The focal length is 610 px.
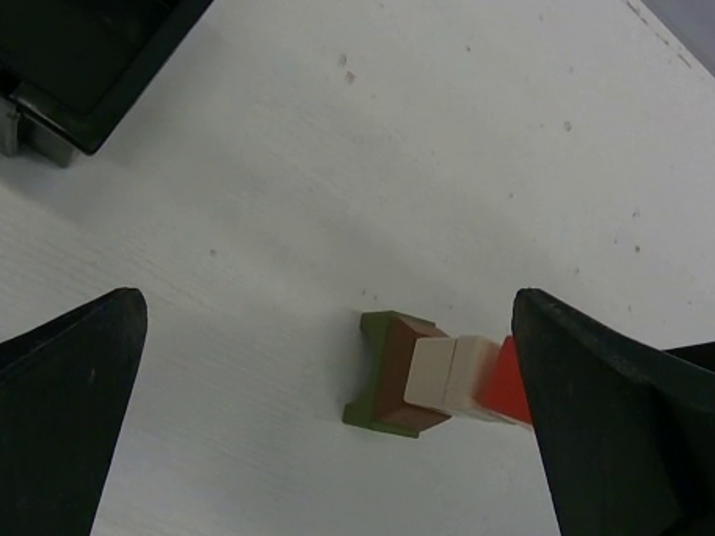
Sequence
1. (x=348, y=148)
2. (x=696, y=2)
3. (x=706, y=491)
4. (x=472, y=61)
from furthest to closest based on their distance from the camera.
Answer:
(x=696, y=2), (x=472, y=61), (x=348, y=148), (x=706, y=491)

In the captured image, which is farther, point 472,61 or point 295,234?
point 472,61

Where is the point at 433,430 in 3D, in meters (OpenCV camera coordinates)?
(0.043, 0.092, 0.353)

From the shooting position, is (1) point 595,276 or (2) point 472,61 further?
(1) point 595,276

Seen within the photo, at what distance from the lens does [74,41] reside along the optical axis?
0.275 meters

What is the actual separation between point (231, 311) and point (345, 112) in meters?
0.131

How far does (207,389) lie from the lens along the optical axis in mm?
292

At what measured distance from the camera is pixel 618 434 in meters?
0.093

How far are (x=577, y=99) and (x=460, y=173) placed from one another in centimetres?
13.5

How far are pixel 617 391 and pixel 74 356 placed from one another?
95 mm

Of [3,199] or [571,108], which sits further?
[571,108]

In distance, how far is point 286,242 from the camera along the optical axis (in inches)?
12.60

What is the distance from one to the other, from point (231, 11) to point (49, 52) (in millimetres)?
95

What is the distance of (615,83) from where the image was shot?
0.471 meters

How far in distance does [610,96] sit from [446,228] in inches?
7.99

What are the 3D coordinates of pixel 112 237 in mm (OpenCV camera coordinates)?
(-112, -14, 277)

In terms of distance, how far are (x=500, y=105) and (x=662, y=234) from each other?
18.0cm

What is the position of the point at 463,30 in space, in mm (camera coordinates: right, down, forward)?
(70, -158, 398)

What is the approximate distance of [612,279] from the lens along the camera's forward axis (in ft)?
1.453

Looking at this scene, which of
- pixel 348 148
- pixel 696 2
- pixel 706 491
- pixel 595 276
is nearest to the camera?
pixel 706 491

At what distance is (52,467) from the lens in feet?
0.352

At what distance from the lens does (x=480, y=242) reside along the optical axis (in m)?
0.386

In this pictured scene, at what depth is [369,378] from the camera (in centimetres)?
33.5
